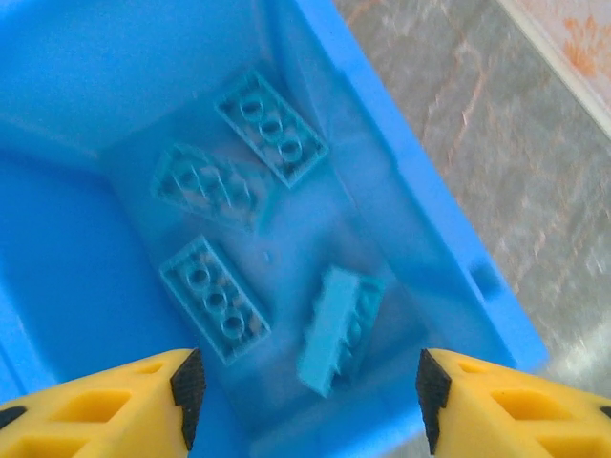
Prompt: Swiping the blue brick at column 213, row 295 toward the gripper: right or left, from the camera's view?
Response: Right

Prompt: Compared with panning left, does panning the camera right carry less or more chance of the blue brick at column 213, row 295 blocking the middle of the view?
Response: Less

